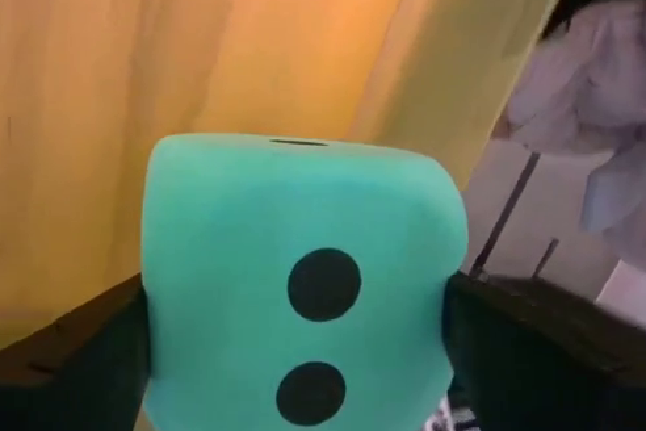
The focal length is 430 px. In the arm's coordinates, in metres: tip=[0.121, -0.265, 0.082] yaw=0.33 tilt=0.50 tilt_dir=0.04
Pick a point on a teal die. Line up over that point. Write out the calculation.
Teal die: at (297, 285)
Spot straight below the gripper: (301, 284)
Offset right in the image ≈ -0.009 m
Offset up in the image ≈ 0.011 m
Image right, in the arm's axes = (cos(yaw), sin(yaw)) = (cos(0.33), sin(0.33)) = (0.946, 0.324)
Image up, in the arm's axes = (-sin(yaw), cos(yaw)) = (-0.324, 0.946)
Move = offset right * image right + offset up * image up = -0.009 * (0.946, 0.324) + 0.011 * (-0.324, 0.946) = (-0.012, 0.007) m
Target = tip + move = (0.121, -0.265) + (-0.012, 0.007) = (0.109, -0.258) m
Distance to move = sqrt((-0.012)^2 + 0.007^2) = 0.014 m
Lined up before the move (within 0.02 m)? 0.014 < 0.02, so yes
